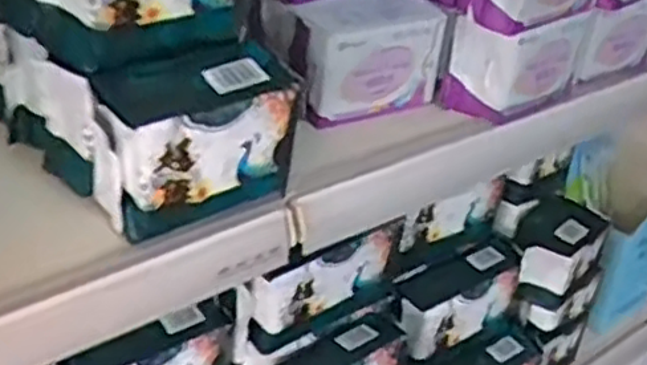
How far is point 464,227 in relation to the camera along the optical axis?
0.78 metres

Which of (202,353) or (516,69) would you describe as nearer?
(516,69)

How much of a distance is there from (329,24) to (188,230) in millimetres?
182

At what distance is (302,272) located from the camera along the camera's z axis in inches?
24.97

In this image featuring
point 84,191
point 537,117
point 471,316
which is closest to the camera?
point 84,191

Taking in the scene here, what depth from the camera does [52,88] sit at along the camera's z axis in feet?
1.60

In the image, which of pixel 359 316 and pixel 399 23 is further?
pixel 359 316

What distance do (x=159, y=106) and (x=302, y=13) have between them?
17.3cm

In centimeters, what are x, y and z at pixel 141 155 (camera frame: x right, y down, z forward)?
(-9.8, -1.4, 44.2)

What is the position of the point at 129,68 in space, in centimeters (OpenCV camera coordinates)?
(-10.8, -6.3, 45.5)

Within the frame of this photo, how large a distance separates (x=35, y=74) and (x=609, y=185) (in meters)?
0.69

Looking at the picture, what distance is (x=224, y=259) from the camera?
516 mm

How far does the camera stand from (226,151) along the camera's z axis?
1.547 ft

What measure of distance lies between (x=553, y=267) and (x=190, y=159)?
44.2cm

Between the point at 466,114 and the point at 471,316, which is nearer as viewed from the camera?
the point at 466,114

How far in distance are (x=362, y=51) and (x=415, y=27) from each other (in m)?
0.05

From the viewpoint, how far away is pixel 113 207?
0.48m

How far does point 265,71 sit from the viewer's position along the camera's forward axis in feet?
1.58

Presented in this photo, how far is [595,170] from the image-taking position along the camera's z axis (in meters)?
0.93

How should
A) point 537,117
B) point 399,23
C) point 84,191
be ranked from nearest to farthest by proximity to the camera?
point 84,191, point 399,23, point 537,117

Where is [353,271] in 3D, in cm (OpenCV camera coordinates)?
(2.5, 7.3, 67.8)

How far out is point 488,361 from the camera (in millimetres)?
826

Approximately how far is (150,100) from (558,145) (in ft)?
1.33
